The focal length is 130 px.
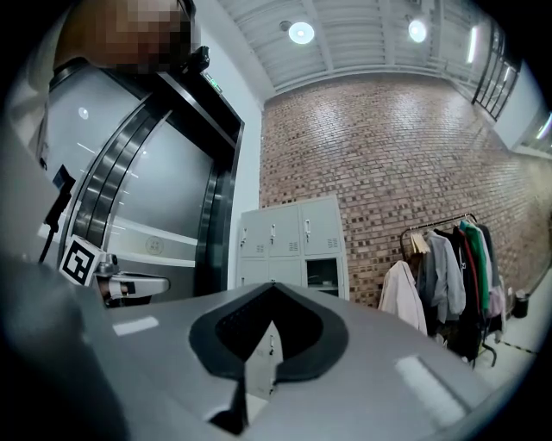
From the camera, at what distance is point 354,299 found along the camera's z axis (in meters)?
1.007

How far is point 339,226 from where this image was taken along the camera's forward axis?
2.806 feet

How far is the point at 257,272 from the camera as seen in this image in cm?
106.2

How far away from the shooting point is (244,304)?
0.070 m

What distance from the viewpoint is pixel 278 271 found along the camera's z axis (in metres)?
0.979

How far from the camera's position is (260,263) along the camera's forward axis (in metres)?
1.076

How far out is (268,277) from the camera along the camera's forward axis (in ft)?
3.286

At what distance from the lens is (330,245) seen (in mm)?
847

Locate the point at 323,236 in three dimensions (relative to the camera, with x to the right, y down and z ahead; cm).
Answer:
(32.9, 13.8, 89.3)

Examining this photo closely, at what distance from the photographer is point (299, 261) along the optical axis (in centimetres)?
92.2

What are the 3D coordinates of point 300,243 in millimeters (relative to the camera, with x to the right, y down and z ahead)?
(180, 198, 961)

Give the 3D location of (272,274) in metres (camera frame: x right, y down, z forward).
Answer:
(-0.037, 0.461, 0.996)
